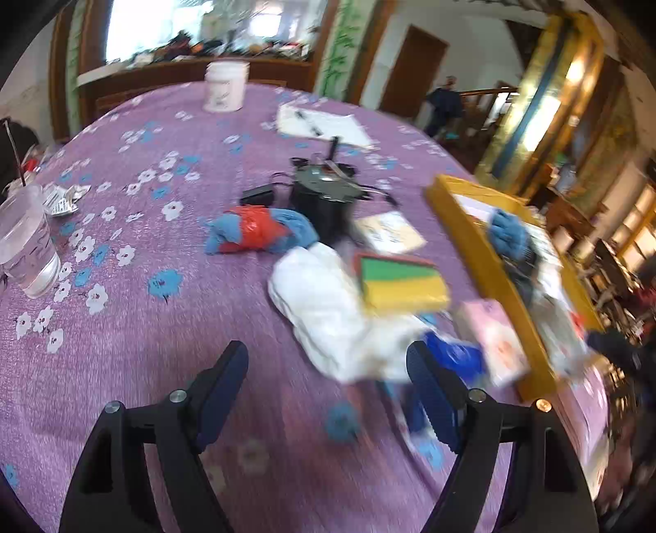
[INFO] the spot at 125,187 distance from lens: 20.4 cm
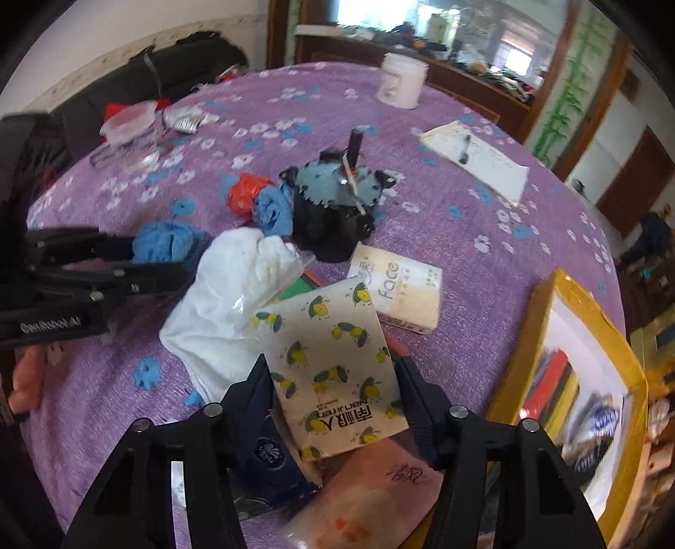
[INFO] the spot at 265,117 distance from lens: 30.9 cm
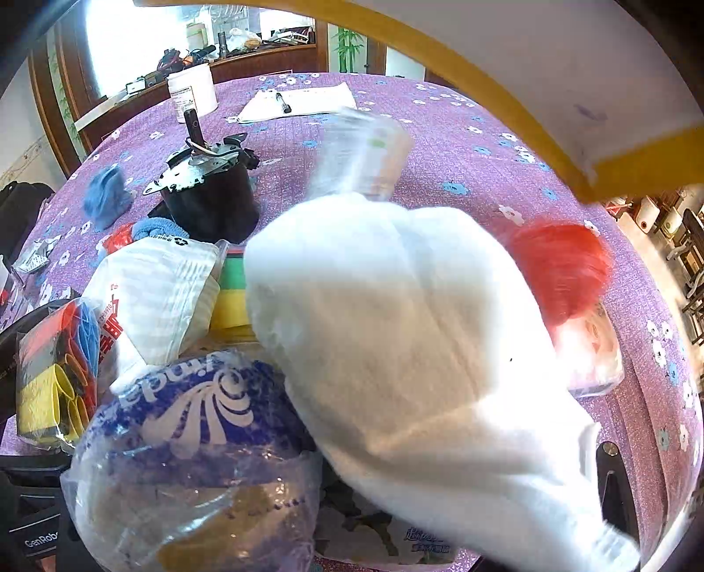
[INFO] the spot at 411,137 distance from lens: 25.5 cm
